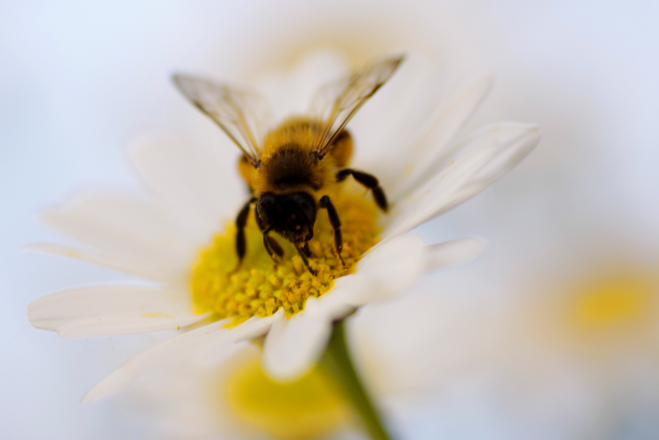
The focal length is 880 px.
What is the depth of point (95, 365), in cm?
5.8
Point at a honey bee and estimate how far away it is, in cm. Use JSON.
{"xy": [293, 155], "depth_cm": 4.4}
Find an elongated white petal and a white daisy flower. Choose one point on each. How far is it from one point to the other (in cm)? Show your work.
Elongated white petal: pixel (178, 351), depth: about 3.6 cm
White daisy flower: pixel (285, 289), depth: about 4.3 cm
Offset across the image: about 0.4 cm
Depth offset = 4.3 - 3.6 = 0.7 cm
Total distance = sqrt(offset across the image^2 + depth offset^2) = sqrt(0.4^2 + 0.7^2) = 0.8 cm
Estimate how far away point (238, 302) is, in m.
0.045
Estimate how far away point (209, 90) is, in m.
0.050
